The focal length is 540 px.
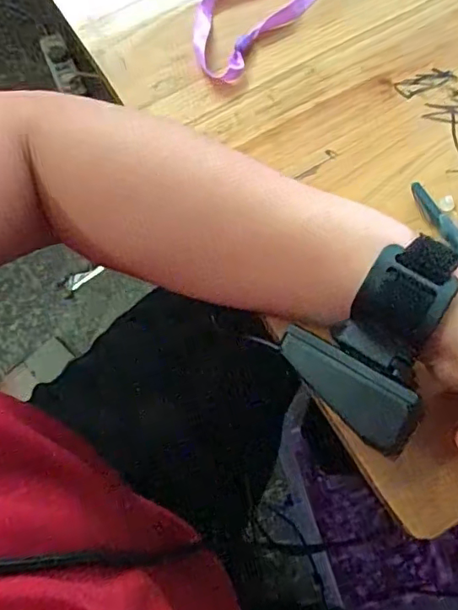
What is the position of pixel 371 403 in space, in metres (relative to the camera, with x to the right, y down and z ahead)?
(0.062, 0.042, 0.227)

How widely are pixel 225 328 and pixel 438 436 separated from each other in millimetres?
287

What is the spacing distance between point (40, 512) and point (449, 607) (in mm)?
687

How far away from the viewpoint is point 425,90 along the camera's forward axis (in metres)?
0.33

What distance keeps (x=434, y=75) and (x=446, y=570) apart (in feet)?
2.21

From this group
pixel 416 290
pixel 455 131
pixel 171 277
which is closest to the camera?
pixel 416 290

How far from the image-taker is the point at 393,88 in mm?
336

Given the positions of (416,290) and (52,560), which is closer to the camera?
(416,290)

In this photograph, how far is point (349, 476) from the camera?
790 mm

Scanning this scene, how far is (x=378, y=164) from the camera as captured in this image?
0.32 m

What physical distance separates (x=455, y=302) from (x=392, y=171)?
138 millimetres

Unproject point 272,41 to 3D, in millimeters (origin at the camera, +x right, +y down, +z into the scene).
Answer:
(30, -181, 356)

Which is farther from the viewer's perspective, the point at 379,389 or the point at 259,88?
the point at 259,88

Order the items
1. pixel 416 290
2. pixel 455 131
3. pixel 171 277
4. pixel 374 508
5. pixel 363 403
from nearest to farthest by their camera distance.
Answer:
pixel 416 290 < pixel 363 403 < pixel 171 277 < pixel 455 131 < pixel 374 508

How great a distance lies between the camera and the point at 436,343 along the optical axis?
21.3cm

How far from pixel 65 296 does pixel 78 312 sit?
0.135 ft

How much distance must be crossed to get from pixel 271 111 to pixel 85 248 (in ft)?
0.48

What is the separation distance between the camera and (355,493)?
78.7 centimetres

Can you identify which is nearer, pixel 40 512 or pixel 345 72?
pixel 40 512

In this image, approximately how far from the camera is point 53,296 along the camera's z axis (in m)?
1.11

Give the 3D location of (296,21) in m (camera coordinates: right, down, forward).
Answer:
(0.048, -0.199, 0.359)

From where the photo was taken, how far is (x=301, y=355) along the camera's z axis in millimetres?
245

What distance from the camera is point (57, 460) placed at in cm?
26.0
